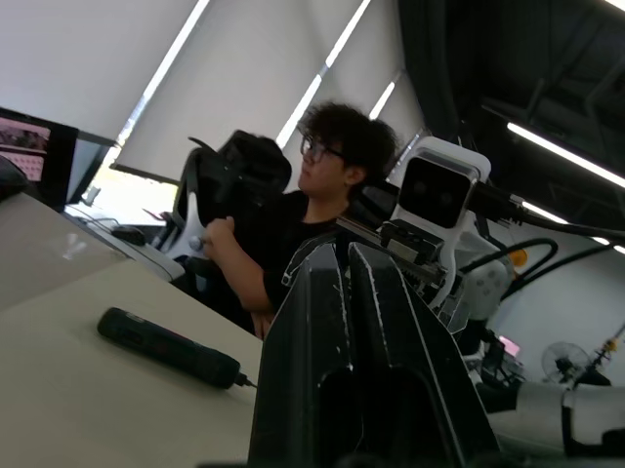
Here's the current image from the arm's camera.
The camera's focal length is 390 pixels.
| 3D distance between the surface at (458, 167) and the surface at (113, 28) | 1.207 metres. |
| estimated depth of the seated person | 1.088 metres. |
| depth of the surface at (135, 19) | 1.142 metres. |
